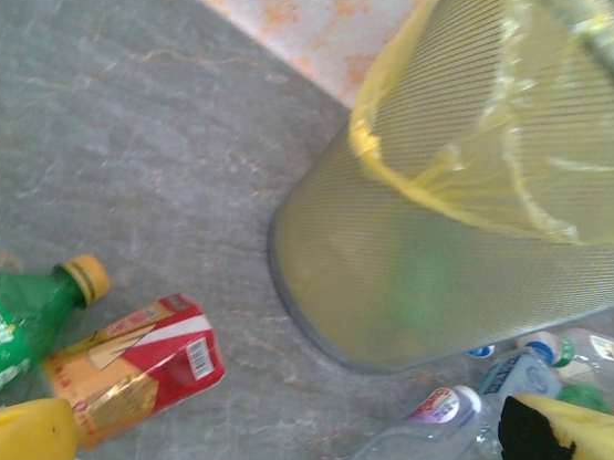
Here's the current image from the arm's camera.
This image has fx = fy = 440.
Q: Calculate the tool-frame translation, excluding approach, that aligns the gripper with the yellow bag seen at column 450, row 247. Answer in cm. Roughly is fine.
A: Right 10 cm / down 3 cm.
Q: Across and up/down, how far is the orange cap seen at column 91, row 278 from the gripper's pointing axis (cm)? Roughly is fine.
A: Left 12 cm / down 6 cm.
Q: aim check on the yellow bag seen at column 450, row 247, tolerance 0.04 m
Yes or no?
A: No.
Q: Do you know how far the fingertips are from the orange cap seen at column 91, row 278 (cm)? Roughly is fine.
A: 21 cm.
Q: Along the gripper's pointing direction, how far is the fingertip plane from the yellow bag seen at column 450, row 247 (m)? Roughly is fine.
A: 0.16 m.
